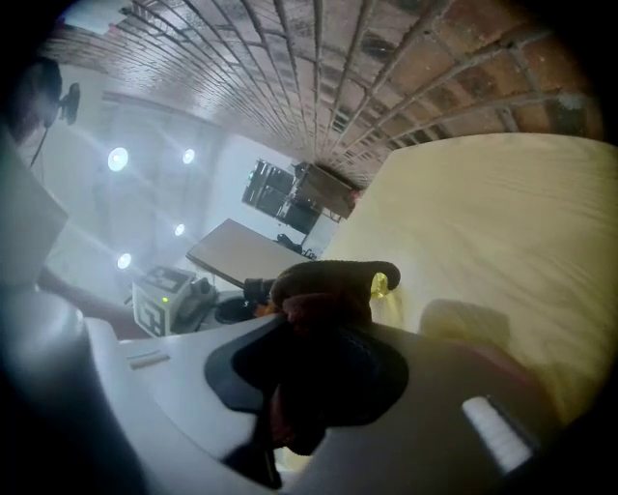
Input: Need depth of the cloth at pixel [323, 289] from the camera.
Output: 0.098 metres
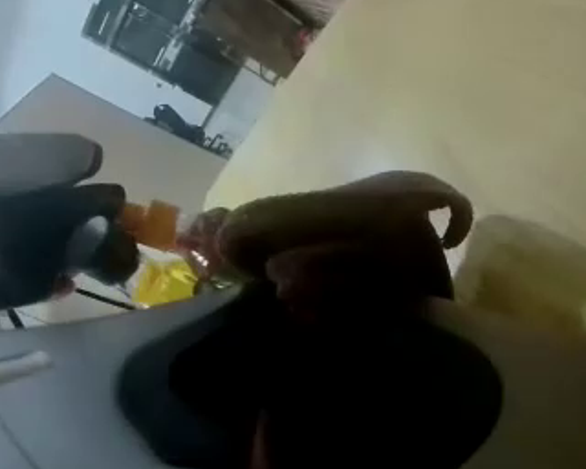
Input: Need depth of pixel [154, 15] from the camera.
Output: 3.588 metres
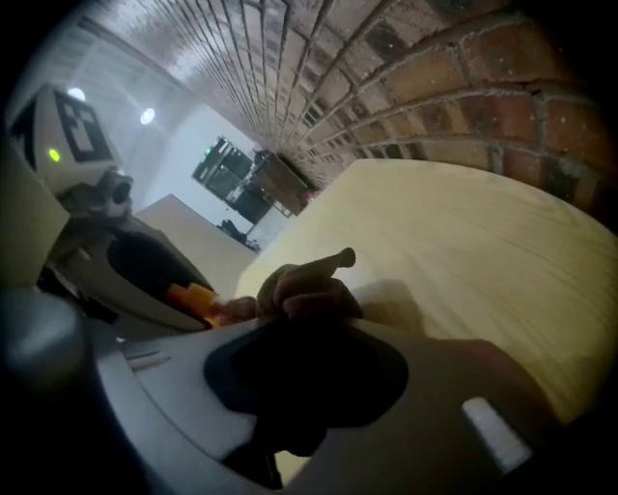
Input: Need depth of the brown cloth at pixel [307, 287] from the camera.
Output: 0.099 metres
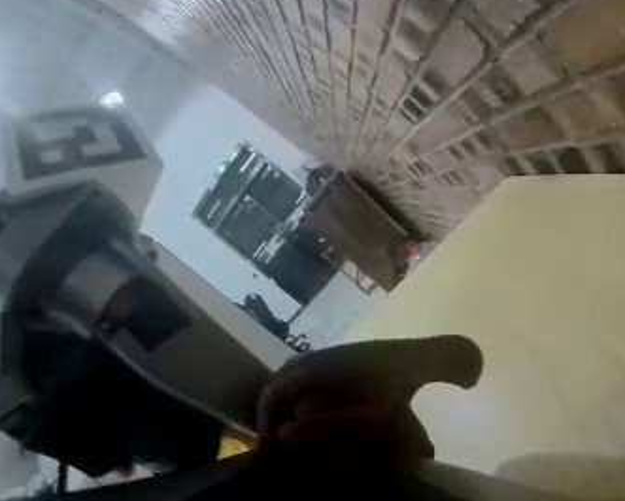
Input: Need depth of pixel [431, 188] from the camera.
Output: 0.894 metres
